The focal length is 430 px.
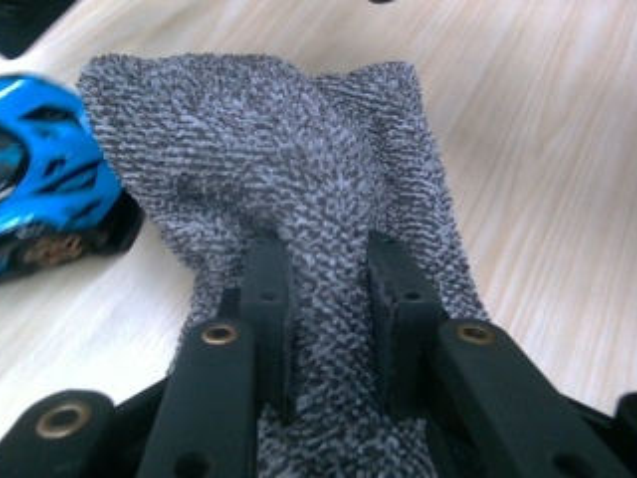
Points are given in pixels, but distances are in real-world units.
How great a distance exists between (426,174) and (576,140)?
154 mm

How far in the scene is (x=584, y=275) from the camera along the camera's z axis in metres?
0.183

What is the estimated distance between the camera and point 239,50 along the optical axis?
0.665ft

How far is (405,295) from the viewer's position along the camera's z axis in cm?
7.0

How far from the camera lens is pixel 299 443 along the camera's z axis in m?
0.073

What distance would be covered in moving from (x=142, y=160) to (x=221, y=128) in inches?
0.68

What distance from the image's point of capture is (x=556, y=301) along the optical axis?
175 mm

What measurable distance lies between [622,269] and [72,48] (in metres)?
0.254

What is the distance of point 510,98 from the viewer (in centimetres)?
22.3

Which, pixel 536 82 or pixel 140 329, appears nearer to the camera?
pixel 140 329

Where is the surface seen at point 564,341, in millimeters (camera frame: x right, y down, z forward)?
(91, 38, 168)

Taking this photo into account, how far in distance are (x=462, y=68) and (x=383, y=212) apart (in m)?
0.164

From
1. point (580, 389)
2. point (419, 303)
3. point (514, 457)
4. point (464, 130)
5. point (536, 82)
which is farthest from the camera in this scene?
point (536, 82)

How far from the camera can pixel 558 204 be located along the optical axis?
19.8cm

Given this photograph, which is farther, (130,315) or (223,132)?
(130,315)

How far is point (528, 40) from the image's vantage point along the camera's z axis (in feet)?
0.814

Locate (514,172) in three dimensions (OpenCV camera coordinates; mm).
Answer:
(87, -30, 201)

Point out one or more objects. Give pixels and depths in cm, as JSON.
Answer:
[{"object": "grey cloth", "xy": [297, 170], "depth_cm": 8.7}]
